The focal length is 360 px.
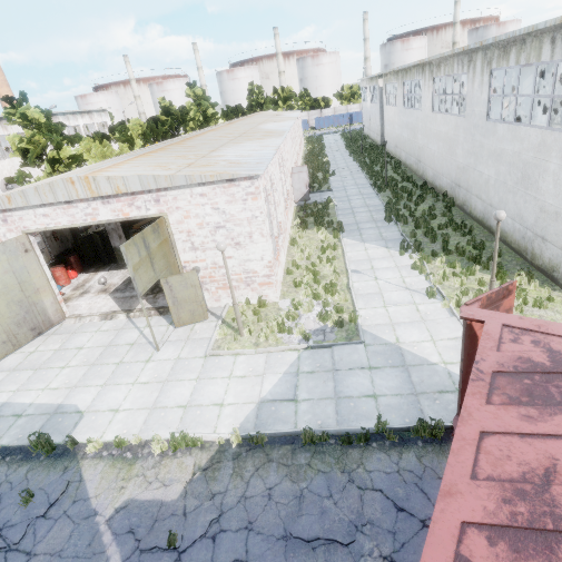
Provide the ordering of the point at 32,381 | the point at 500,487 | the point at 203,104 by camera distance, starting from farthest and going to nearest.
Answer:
the point at 203,104 → the point at 32,381 → the point at 500,487

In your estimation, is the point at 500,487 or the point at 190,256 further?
the point at 190,256

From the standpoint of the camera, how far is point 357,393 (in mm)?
9381

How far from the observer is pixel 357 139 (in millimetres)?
48821

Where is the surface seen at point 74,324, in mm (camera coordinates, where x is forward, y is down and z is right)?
(14886, 1734, -8500)

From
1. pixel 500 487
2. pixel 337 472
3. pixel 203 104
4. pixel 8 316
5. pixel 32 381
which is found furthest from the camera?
pixel 203 104

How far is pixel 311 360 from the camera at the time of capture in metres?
10.8

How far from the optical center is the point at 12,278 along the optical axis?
520 inches

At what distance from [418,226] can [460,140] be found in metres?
5.35

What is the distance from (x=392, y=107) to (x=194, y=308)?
101ft

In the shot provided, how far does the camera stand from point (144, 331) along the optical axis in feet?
44.7

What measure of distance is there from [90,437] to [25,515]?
1745 mm

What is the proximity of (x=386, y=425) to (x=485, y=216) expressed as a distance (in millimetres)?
12957

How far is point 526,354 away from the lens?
17.7 ft

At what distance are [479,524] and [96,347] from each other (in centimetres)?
1279

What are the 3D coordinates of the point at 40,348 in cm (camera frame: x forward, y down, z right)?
(1362, 249, -898)

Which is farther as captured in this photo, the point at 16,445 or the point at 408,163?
the point at 408,163

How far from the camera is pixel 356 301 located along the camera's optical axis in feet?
43.3

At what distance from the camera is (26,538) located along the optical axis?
7500mm

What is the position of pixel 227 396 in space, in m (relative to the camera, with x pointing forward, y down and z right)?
(9.99, 3.13, -1.46)

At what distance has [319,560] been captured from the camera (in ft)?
20.9

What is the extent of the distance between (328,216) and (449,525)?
64.3ft

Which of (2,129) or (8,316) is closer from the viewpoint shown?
(8,316)
